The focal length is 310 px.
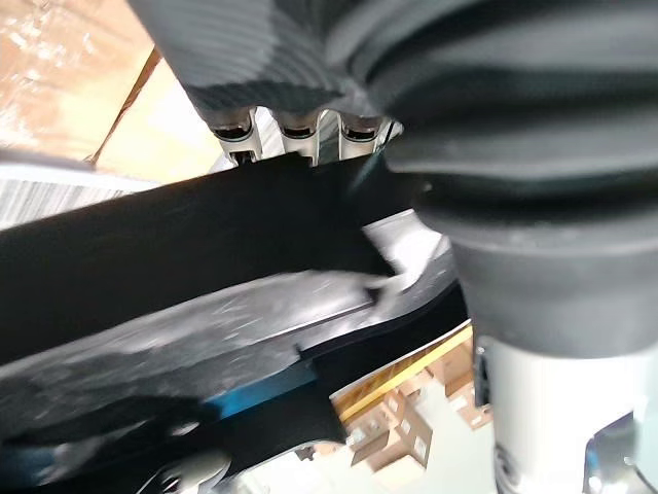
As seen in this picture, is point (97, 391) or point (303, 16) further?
point (97, 391)

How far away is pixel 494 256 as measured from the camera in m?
0.062

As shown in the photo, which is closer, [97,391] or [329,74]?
[329,74]

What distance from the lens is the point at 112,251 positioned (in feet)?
0.299

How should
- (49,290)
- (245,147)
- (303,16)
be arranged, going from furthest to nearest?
(245,147)
(49,290)
(303,16)

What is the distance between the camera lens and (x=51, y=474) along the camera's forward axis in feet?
0.418

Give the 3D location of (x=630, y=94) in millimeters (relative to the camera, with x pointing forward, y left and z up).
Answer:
(46, -44, 24)

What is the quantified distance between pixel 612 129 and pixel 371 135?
0.089 meters

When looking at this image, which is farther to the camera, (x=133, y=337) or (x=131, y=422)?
(x=131, y=422)

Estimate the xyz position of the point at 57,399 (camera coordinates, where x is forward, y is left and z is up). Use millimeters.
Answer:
(101, 91, -46)

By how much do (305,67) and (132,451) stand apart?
0.168m

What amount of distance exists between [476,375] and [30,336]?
0.122 metres

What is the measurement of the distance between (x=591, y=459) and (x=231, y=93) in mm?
134

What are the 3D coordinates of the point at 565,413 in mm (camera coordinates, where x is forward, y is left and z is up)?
(67, -49, -33)

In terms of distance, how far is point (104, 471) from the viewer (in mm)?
135

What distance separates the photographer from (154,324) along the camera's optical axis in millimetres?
91

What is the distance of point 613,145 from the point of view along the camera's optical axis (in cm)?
4.8

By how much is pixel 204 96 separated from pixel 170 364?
9.0cm

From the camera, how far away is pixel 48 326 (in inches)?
3.25

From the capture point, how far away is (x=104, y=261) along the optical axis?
90 millimetres

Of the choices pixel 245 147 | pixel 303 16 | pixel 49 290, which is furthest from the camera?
pixel 245 147

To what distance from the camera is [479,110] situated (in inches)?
2.13
